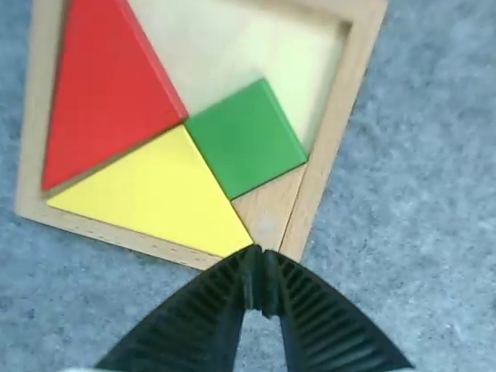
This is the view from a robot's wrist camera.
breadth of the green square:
36 millimeters
